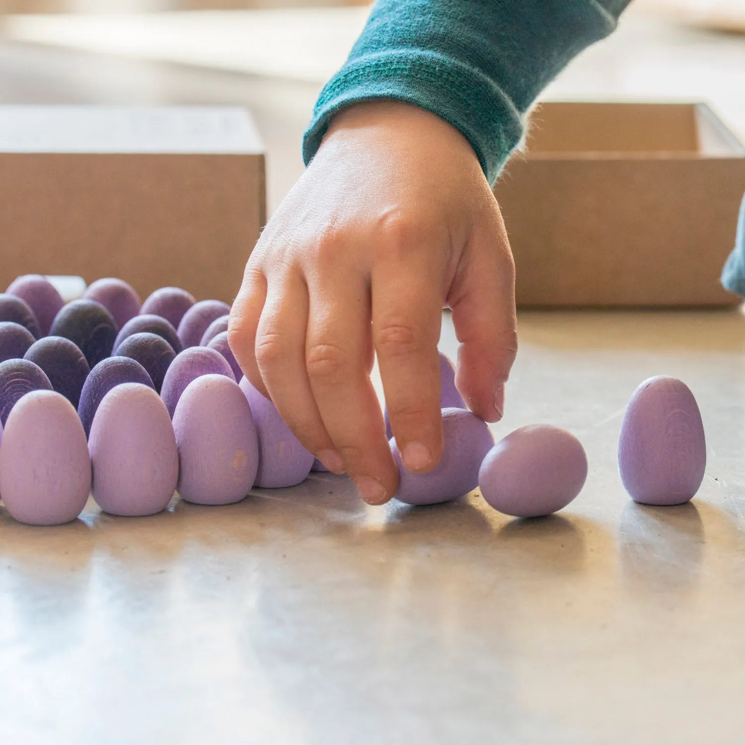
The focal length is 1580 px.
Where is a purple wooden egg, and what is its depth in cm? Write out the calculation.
Pixel: (215, 442)
Edge pixels: (212, 375), (218, 503)
Apparent size = √((218 − 212)² + (503 − 375)²) = 128 px
True size ≈ 3.0 cm
Distance = focal length × true size / apparent size = 1580 × 3.0 / 128 = 37.0 cm
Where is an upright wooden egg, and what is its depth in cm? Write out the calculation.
Pixel: (661, 444)
Edge pixels: (661, 503), (663, 375)
Apparent size = √((663 − 661)² + (503 − 375)²) = 128 px
True size ≈ 3.0 cm
Distance = focal length × true size / apparent size = 1580 × 3.0 / 128 = 37.0 cm
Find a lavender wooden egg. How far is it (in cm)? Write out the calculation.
Pixel: (132, 453)
Edge pixels: (129, 383), (135, 515)
Apparent size = √((135 − 129)² + (515 − 383)²) = 132 px
True size ≈ 3.0 cm
Distance = focal length × true size / apparent size = 1580 × 3.0 / 132 = 35.9 cm
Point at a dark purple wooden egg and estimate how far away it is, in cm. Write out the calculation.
Pixel: (107, 382)
Edge pixels: (77, 412), (135, 360)
Apparent size = √((135 − 77)² + (412 − 360)²) = 78 px
True size ≈ 1.9 cm
Distance = focal length × true size / apparent size = 1580 × 1.9 / 78 = 38.5 cm
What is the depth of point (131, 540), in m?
0.34
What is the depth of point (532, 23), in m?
0.37
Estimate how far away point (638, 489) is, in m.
0.37
